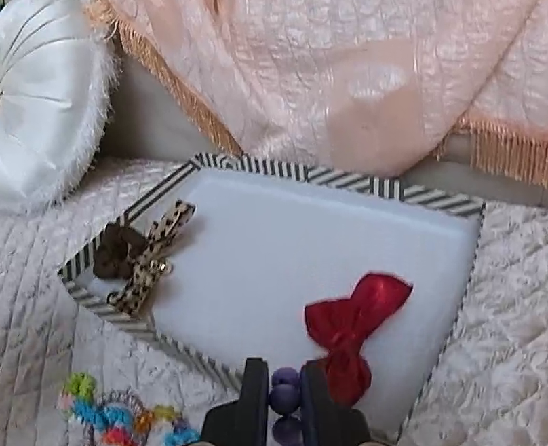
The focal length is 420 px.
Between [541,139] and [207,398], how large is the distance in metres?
0.351

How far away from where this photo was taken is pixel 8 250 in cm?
49.1

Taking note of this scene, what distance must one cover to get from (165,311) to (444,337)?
0.226 metres

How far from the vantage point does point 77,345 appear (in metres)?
0.327

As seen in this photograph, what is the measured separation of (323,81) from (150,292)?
10.68 inches

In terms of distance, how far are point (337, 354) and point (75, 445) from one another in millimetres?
200

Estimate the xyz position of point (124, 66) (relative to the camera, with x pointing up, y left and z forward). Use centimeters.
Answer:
(23.4, 21.9, 55.7)

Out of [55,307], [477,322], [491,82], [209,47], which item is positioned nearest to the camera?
[477,322]

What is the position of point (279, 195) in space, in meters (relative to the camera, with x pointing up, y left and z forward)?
(0.030, -0.006, 0.448)

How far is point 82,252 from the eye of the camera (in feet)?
1.235

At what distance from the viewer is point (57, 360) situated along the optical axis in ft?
1.035

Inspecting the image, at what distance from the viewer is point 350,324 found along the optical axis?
269mm

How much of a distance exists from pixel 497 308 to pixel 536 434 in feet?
0.350

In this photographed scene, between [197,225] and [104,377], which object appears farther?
[197,225]

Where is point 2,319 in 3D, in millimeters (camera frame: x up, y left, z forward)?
(-98, 299, 376)

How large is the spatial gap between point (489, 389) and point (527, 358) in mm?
41

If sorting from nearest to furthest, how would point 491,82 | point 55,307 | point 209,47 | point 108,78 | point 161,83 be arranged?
1. point 491,82
2. point 55,307
3. point 209,47
4. point 108,78
5. point 161,83

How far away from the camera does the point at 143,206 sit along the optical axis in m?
0.433

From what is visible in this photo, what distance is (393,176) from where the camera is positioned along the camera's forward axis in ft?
1.365

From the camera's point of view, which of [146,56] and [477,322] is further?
[146,56]

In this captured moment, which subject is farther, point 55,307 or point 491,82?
point 55,307

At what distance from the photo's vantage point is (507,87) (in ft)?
1.025

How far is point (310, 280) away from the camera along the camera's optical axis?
0.340 meters
